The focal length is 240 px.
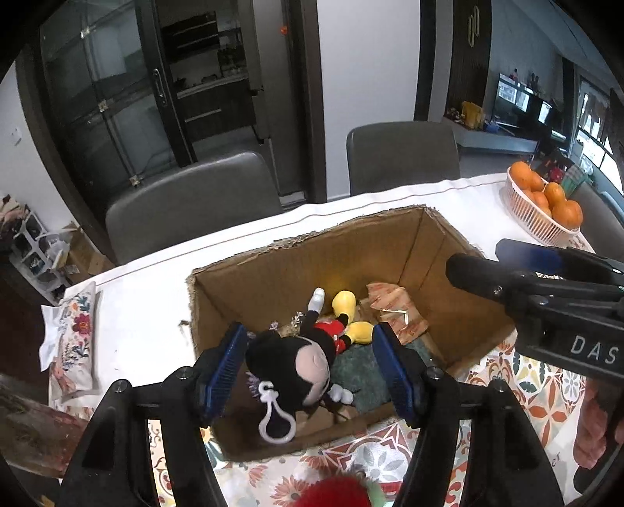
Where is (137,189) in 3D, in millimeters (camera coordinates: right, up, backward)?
(-346, 153, -374)

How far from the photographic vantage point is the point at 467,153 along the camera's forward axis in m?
1.94

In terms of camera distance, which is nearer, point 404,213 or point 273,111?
point 404,213

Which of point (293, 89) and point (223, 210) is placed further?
point (293, 89)

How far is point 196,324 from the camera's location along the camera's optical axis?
5.92 inches

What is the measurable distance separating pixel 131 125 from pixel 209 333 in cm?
290.9

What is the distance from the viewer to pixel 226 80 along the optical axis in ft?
6.70

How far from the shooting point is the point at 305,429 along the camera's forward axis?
0.691 ft

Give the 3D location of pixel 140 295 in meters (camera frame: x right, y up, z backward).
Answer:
(-0.302, -0.053, -0.350)

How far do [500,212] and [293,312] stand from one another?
1.735ft

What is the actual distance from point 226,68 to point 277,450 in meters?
3.46

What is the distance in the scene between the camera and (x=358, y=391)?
0.692 ft

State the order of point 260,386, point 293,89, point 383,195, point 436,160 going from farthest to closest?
point 293,89
point 436,160
point 383,195
point 260,386

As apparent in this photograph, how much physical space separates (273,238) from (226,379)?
33.5 centimetres

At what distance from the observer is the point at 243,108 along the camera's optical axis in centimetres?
238.9

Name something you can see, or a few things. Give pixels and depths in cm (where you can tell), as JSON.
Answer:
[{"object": "Mickey Mouse plush", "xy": [308, 355], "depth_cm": 16.5}, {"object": "floral pillow", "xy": [76, 335]}, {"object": "dark green cloth", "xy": [359, 374], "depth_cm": 22.2}, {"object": "open cardboard box", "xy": [281, 265], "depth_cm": 20.3}, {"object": "orange snack packet", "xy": [398, 308], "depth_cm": 25.1}]

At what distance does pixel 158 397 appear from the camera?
65 millimetres

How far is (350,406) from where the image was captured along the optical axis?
0.22 metres
